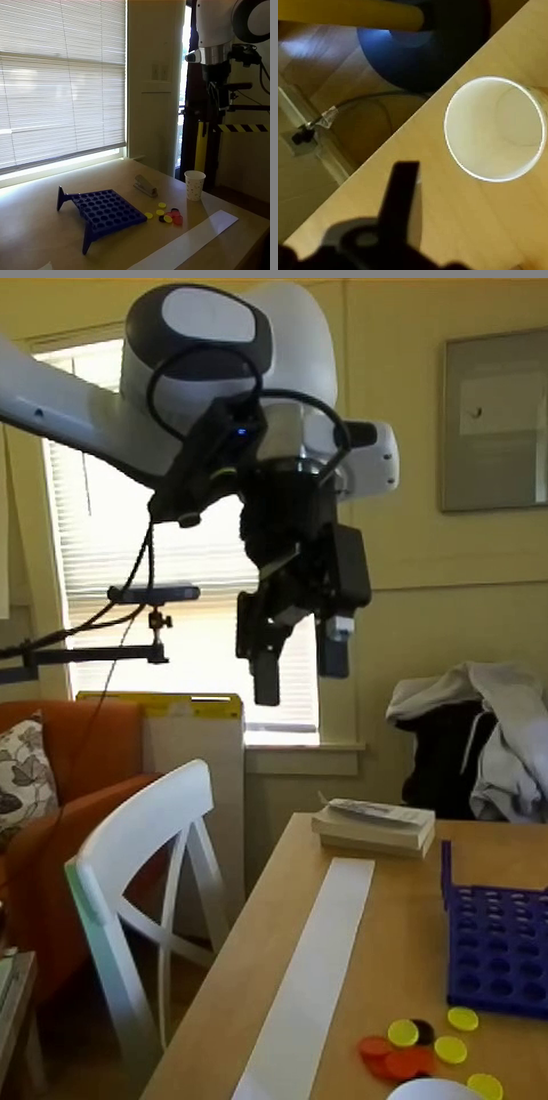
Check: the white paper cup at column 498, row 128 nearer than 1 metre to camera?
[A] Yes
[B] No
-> A
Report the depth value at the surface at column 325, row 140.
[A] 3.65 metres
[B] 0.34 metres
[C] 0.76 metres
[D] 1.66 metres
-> D
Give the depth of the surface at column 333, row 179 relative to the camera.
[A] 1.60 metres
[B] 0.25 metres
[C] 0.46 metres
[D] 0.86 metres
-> A
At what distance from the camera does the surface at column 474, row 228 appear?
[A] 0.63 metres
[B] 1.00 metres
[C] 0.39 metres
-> A
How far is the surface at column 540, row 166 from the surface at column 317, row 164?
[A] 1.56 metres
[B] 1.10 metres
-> B
